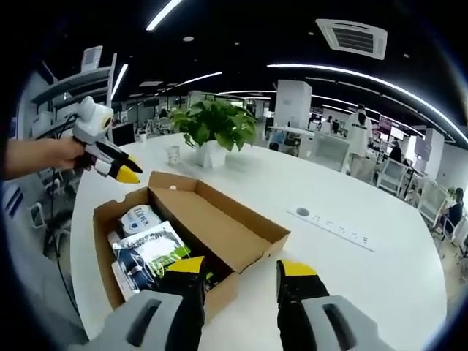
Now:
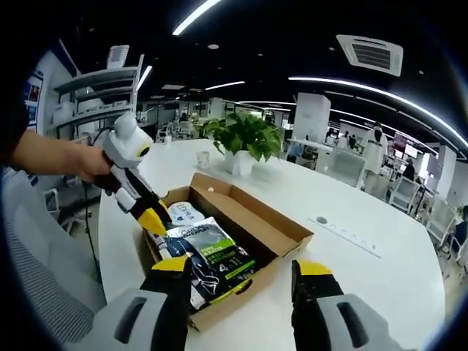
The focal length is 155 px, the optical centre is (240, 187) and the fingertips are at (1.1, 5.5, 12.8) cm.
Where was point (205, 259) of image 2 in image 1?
[154, 273]
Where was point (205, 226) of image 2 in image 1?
[158, 233]
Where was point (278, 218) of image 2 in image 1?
[249, 215]
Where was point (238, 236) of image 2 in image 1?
[194, 243]
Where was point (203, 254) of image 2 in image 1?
[152, 267]
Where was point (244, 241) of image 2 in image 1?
[201, 249]
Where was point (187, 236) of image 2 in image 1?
[138, 246]
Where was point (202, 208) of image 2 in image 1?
[159, 211]
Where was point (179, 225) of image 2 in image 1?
[132, 233]
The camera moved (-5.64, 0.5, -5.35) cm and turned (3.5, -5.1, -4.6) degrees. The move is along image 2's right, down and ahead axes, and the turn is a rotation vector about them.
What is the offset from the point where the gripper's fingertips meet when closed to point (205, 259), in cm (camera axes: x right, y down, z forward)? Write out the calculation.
Match in image 1: (154, 273)
Lens distortion: too large to triangulate
Depth by eye ≈ 21.6 cm
Right of the camera ≈ -5.3 cm
Down from the camera ≈ 11.1 cm
Offset = (right, down, depth) - fingertips = (-5.3, 11.1, 21.6) - (1.1, 5.5, 12.8) = (-6.4, 5.6, 8.8) cm
Between the fingers? no
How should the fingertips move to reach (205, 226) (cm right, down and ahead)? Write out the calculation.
Match in image 1: (158, 233)
Lens distortion: too large to triangulate
Depth by eye ≈ 28.9 cm
Right of the camera ≈ -6.9 cm
Down from the camera ≈ 7.6 cm
Offset = (right, down, depth) - fingertips = (-6.9, 7.6, 28.9) - (1.1, 5.5, 12.8) = (-8.0, 2.1, 16.1) cm
Between the fingers? no
